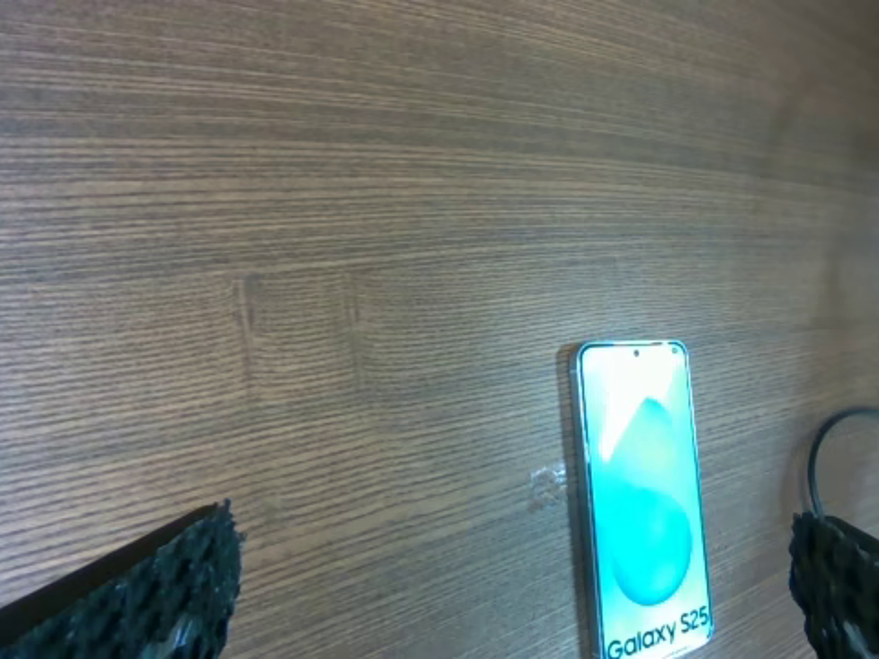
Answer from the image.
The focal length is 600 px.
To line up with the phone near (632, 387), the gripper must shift right.
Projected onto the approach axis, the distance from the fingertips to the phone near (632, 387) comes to 16.6 centimeters.
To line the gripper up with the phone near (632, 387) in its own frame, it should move 4.9 centimeters to the right and 7.3 centimeters down.
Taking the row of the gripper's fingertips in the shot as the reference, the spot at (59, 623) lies below it.
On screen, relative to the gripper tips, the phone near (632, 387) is higher.
